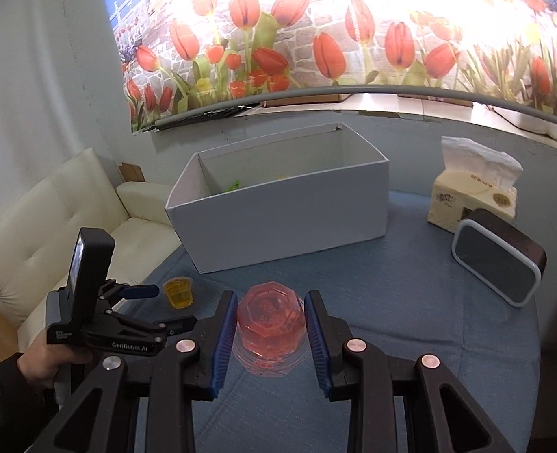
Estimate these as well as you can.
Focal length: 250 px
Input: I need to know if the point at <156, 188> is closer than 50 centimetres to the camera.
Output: No.
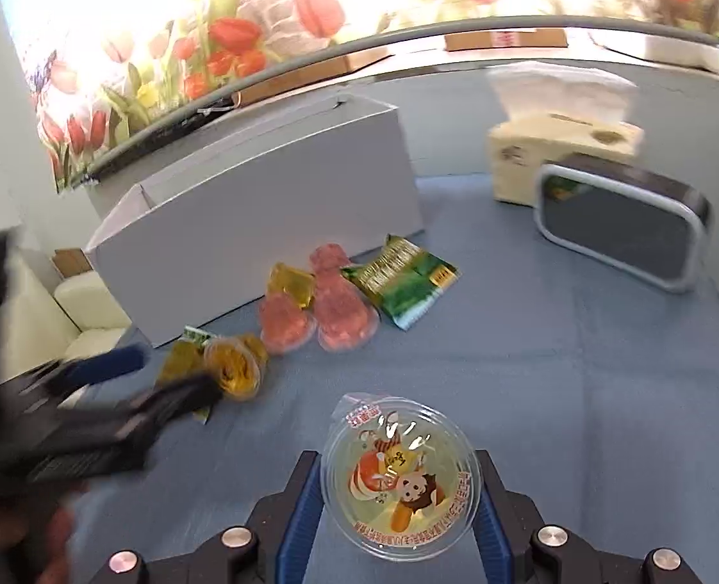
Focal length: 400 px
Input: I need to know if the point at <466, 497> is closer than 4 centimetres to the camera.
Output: No.
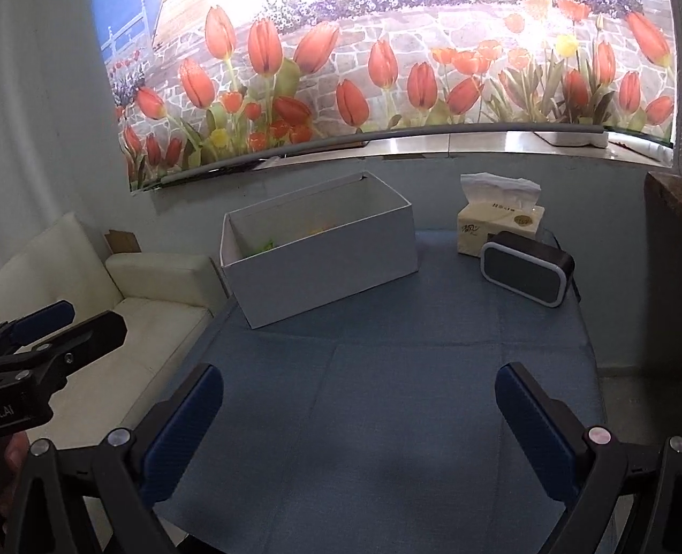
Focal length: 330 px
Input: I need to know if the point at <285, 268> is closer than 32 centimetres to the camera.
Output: No.
